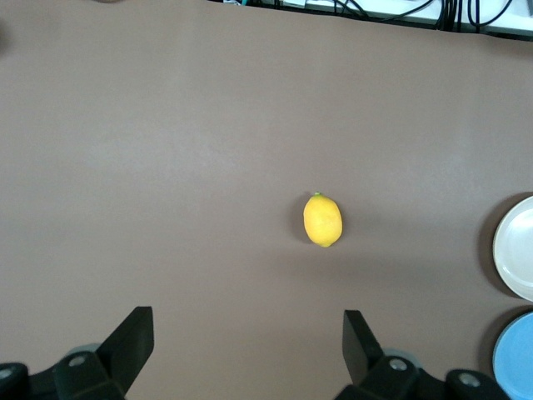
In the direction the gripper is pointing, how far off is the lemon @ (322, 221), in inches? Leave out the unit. 15
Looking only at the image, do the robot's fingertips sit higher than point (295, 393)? yes
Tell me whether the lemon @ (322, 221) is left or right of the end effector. right
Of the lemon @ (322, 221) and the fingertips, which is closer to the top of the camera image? the lemon @ (322, 221)
